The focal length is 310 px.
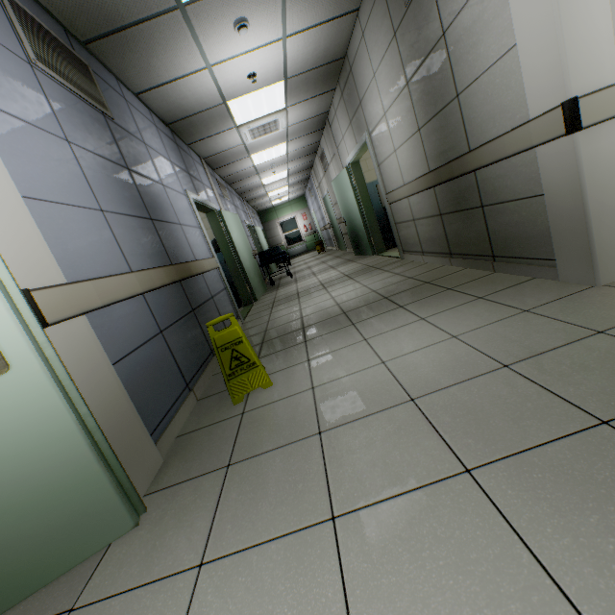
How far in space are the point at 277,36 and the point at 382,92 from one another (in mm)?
1459

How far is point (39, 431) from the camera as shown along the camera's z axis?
3.89 feet

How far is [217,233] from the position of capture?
6281mm

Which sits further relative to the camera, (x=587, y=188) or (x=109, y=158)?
(x=109, y=158)

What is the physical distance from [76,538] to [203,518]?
504 mm

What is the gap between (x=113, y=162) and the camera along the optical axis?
8.76ft

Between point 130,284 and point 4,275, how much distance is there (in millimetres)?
976

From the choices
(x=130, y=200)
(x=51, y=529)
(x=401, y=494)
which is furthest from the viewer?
(x=130, y=200)

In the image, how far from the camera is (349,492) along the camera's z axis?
45.9 inches

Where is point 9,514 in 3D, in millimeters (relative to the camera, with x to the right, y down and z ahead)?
(-1120, 777, 1154)

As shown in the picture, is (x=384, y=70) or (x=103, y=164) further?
(x=384, y=70)

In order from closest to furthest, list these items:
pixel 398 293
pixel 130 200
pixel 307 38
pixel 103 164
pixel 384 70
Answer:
pixel 103 164 → pixel 130 200 → pixel 398 293 → pixel 384 70 → pixel 307 38

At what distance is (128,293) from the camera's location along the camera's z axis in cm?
208

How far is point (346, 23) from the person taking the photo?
3963 mm

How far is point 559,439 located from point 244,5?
431cm

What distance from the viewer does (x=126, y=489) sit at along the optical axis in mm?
1378

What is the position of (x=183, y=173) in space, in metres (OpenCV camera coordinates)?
(-1.95, -2.10, 4.82)

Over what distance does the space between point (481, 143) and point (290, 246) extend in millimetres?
16885

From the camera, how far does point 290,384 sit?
223 centimetres

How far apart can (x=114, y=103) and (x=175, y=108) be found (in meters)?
1.49

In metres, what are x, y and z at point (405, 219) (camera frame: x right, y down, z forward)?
(1.52, -1.36, 4.74)

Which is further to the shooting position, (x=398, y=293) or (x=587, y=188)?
(x=398, y=293)

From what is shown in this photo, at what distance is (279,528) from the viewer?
3.68ft
